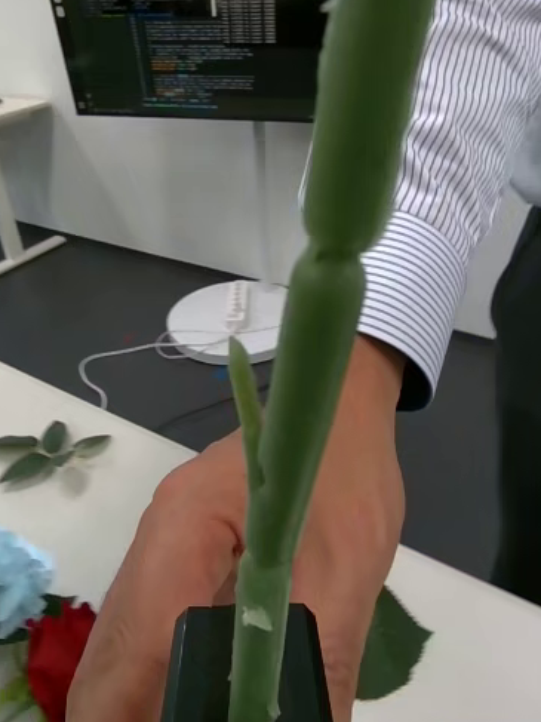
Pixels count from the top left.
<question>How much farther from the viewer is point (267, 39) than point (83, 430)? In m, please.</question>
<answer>0.9</answer>
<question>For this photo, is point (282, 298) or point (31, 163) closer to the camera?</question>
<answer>point (282, 298)</answer>
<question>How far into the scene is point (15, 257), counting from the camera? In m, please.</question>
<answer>2.7</answer>
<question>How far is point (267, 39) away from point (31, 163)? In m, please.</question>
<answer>1.6</answer>
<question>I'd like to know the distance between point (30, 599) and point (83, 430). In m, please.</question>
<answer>0.3</answer>
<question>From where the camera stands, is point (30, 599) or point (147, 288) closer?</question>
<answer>point (30, 599)</answer>
